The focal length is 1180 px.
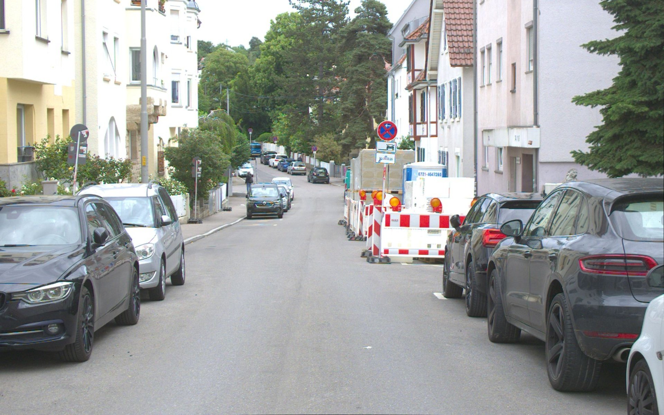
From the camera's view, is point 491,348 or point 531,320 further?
point 491,348

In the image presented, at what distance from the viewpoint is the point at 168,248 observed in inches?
621

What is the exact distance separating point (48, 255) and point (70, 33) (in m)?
26.4

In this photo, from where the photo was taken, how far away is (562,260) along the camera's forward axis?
9.51 metres

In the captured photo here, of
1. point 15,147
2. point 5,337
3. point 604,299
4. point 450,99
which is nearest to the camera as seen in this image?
point 604,299

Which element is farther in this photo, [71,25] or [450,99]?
[450,99]

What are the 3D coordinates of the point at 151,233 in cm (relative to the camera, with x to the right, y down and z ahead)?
(-240, 40, 1600)

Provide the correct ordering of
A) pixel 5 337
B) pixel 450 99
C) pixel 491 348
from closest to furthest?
pixel 5 337
pixel 491 348
pixel 450 99

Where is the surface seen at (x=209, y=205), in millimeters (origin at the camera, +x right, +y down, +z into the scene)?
(-5646, 119, 55438)

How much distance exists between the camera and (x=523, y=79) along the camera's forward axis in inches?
1365

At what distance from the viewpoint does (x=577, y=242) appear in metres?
9.27

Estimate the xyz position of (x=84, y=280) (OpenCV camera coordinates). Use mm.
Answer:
(-2128, 664, 10303)

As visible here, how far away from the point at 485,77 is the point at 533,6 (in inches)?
366

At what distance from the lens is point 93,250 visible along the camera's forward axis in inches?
435

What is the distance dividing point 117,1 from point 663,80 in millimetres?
25747

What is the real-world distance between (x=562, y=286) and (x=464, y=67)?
1464 inches

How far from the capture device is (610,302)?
8.25 m

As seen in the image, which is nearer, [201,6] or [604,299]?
[604,299]

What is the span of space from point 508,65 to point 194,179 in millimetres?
22126

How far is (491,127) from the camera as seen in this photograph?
41.6m

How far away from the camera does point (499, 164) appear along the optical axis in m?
39.2

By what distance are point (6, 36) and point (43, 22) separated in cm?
128

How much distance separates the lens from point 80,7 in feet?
122
